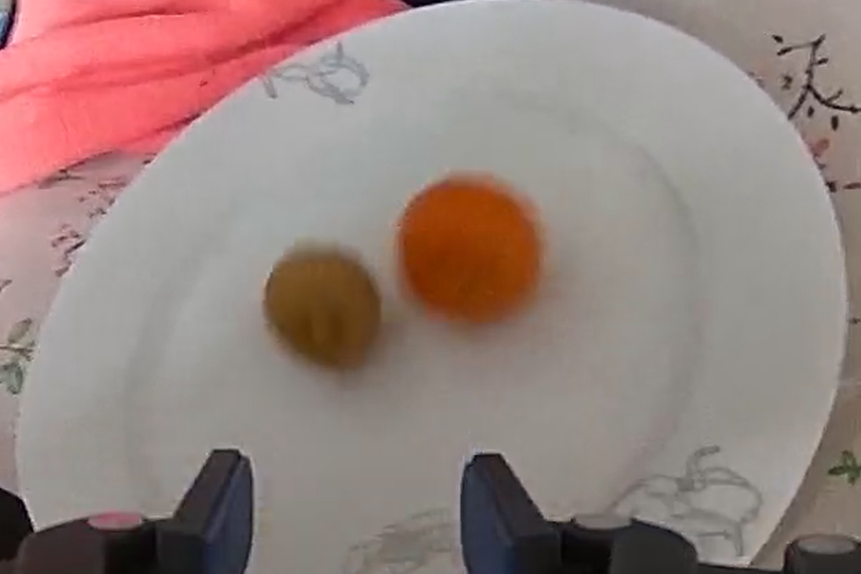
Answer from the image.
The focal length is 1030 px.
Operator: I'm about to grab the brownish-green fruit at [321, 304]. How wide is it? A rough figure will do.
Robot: Around 3 centimeters.
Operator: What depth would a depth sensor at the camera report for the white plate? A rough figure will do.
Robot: Around 21 centimeters.
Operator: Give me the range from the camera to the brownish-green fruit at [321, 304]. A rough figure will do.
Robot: Around 23 centimeters.
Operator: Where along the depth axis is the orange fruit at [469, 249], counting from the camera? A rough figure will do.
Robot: Around 23 centimeters.
